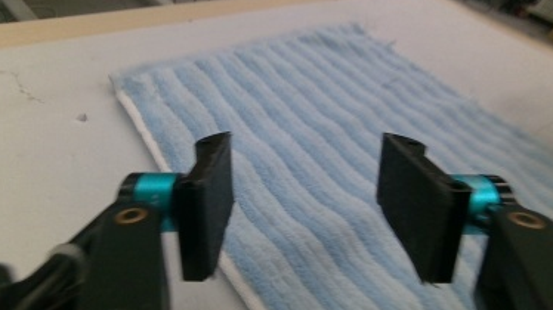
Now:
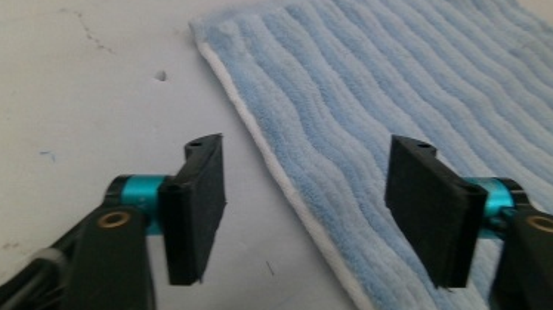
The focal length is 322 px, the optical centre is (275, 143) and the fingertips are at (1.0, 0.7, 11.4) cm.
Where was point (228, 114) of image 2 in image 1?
[135, 142]
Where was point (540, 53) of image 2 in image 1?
[407, 86]
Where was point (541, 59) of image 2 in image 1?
[407, 90]
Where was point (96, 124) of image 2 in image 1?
[19, 157]
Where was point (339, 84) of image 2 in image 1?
[233, 116]
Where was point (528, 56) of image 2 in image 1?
[396, 88]
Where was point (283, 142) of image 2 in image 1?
[178, 159]
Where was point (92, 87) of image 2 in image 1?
[19, 129]
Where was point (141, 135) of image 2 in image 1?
[59, 162]
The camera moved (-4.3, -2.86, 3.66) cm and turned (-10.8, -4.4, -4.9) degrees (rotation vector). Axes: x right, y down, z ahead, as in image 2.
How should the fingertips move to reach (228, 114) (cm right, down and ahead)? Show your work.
In image 1: (135, 142)
Lens distortion: small
Corrected for the turn = (135, 142) rotated by (10.8, 4.4, 4.9) degrees = (164, 71)
Disparity in x = 164 - 228 = -64 px
Pixels from centre = 164 - 275 = -111 px
Depth = (focal length * move right - pixels from centre * move ahead) / disparity = (322 * (-4.3) - (-111) * 3.66) / (-64) = (-1384.6 - (-406.26)) / (-64) = -978.34 / (-64) = 15.3 cm
Right of the camera = (x - centre x) * depth / focal length = (228 - 275) * 15.3 / 322 = -2.2 cm
Down from the camera = (y - centre y) * depth / focal length = (114 - 143) * 15.3 / 322 = -1.4 cm
Offset = (right, down, depth) - fingertips = (-2.2, -1.4, 15.3) - (1.0, 0.7, 11.4) = (-3.2, -2.1, 3.9) cm
If I closed now, would that point be between the fingertips? no
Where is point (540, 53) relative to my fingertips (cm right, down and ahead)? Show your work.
In image 1: (407, 86)
Lens distortion: small
Corrected for the turn = (407, 86) rotated by (10.8, 4.4, 4.9) degrees = (452, 31)
Disparity in x = 452 - 540 = -88 px
Pixels from centre = 452 - 275 = 177 px
Depth = (focal length * move right - pixels from centre * move ahead) / disparity = (322 * (-4.3) - 177 * 3.66) / (-88) = (-1384.6 - 647.82) / (-88) = -2032.42 / (-88) = 23.1 cm
Right of the camera ≈ 19.2 cm
Down from the camera ≈ -6.5 cm
Offset = (right, down, depth) - fingertips = (19.2, -6.5, 23.1) - (1.0, 0.7, 11.4) = (18.2, -7.2, 11.7) cm
If I closed now, would that point be between the fingertips? no
